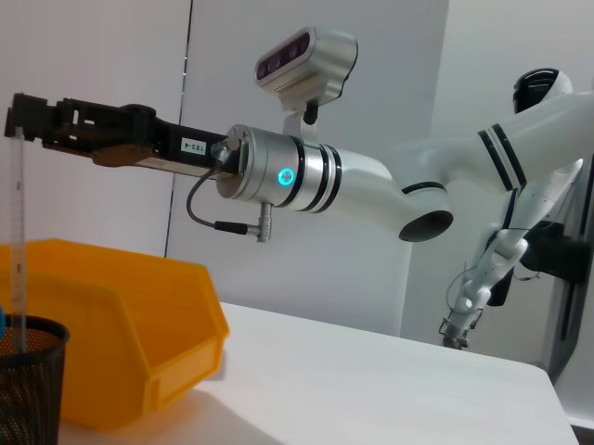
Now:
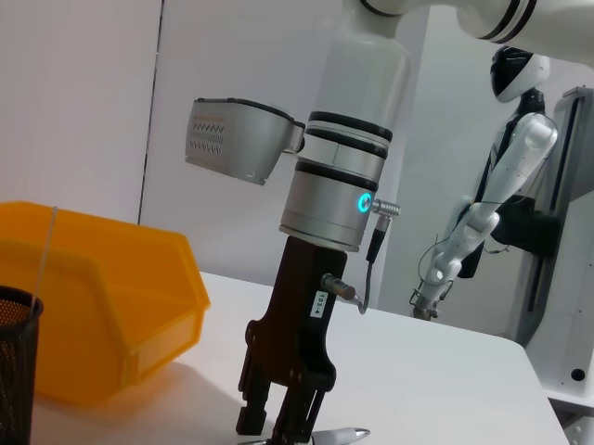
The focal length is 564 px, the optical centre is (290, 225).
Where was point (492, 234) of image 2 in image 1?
[521, 260]
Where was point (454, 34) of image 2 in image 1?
[475, 64]
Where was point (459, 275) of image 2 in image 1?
[489, 303]
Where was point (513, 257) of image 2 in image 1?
[544, 284]
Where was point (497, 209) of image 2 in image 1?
[524, 236]
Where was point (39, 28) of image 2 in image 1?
[70, 75]
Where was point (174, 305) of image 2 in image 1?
[195, 334]
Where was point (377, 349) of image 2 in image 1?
[396, 376]
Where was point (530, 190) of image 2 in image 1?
[558, 216]
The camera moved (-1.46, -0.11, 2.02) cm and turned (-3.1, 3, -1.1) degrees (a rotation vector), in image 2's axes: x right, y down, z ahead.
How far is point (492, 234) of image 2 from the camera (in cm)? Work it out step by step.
Same point in image 1: (521, 260)
Lens distortion: small
With the camera's turn undone = (521, 260) rotated by (3.1, -3, 1.1) degrees = (486, 233)
Shift in x = 486 - 492 = -6 px, too small to triangulate
Depth by eye ~ 197.2 cm
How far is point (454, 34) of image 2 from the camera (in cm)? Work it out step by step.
Same point in image 1: (475, 64)
Lens distortion: small
With the camera's turn undone = (475, 64) rotated by (3.1, -3, 1.1) degrees = (449, 37)
Shift in x = 449 - 454 = -5 px, too small to triangulate
Depth by eye ~ 238.7 cm
